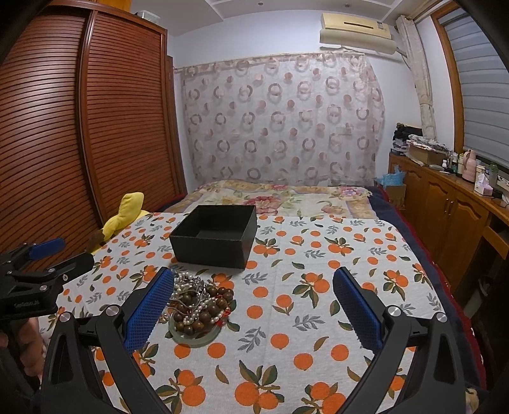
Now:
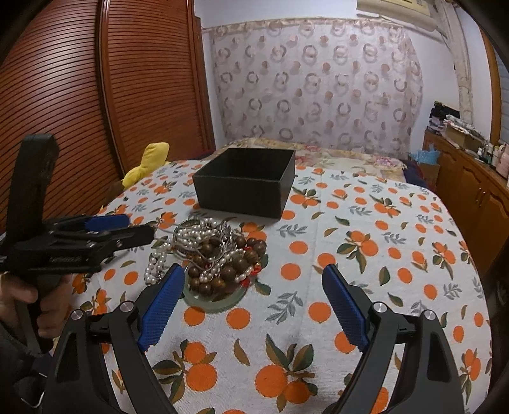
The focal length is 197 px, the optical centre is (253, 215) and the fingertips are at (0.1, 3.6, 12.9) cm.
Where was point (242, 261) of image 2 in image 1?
[215, 307]
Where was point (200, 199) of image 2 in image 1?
[176, 254]
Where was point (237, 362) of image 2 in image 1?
[219, 382]
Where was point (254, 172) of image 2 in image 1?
[221, 226]
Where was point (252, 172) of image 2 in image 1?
[220, 227]
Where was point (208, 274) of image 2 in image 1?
[189, 318]
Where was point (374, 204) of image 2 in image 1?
[328, 246]
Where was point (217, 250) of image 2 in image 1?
[195, 299]
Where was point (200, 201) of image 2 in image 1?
[176, 256]
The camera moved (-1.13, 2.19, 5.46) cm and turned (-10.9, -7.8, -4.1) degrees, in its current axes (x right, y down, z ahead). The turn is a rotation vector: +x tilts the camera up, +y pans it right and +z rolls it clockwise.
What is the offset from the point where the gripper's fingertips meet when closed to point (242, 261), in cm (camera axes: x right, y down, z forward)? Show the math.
Match in image 1: (215, 307)
Lens distortion: small
Without the rotation = (215, 307) rotated by (10.9, 7.8, 4.1) degrees = (239, 262)
Shift in x = 239 - 242 = -3 px, too small to triangulate
Depth by eye ≈ 17.6 cm
Right of the camera = (x - centre x) × depth / focal length = (242 - 253) × 17.6 / 197 = -1.0 cm
Down from the camera = (y - centre y) × depth / focal length = (261 - 215) × 17.6 / 197 = 4.1 cm
Offset = (right, down, depth) - fingertips = (-1.0, 4.1, 17.6) - (0.1, 3.6, 12.9) = (-1.1, 0.5, 4.7) cm
Between the fingers? no
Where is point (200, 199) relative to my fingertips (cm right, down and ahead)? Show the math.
Match in image 1: (176, 254)
Lens distortion: too large to triangulate
Depth by eye ≈ 28.7 cm
Right of the camera ≈ -8.0 cm
Down from the camera ≈ -2.3 cm
Offset = (right, down, depth) - fingertips = (-8.0, -2.3, 28.7) - (0.1, 3.6, 12.9) = (-8.1, -5.9, 15.8) cm
Between the fingers? no
